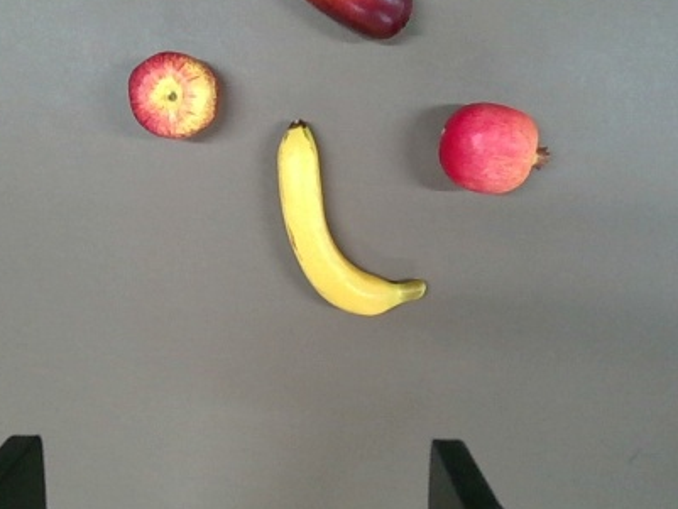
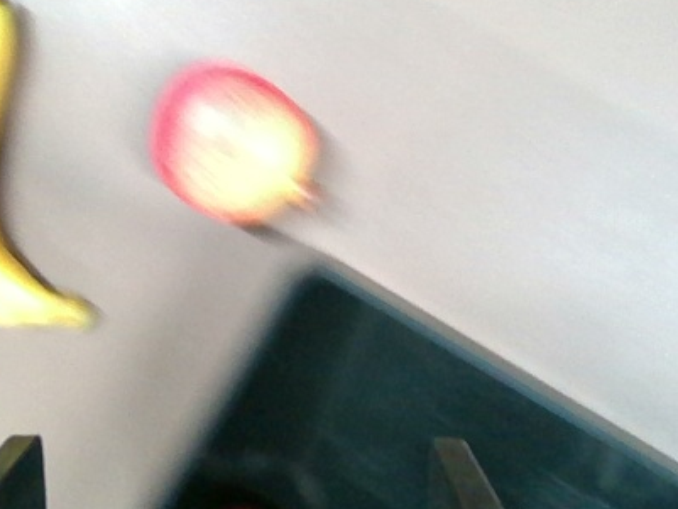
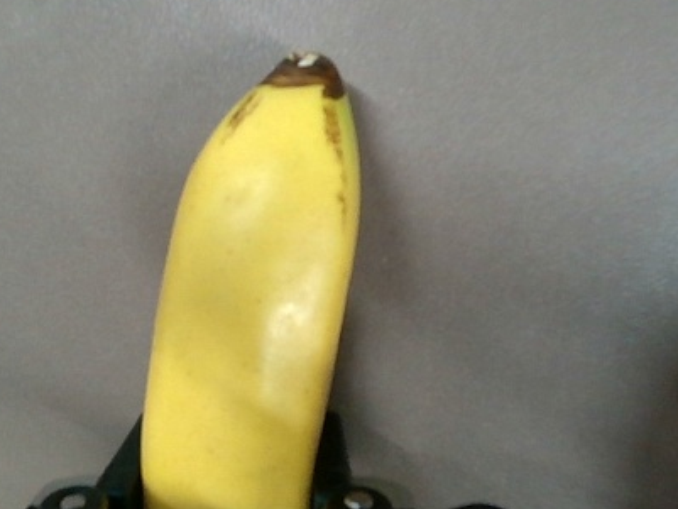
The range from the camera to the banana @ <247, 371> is 4.7 inches.
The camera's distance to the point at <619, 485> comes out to 6.3 inches.
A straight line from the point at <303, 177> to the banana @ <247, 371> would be 1.4 inches long.
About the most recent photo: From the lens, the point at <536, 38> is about 5.5 inches away.
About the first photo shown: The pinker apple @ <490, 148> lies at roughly 20.6 inches from the camera.
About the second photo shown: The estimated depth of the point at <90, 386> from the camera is 15.3 inches.
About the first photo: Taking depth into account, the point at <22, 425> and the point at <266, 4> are 18.5 inches apart.
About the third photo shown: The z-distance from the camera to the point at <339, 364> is 6.2 inches.
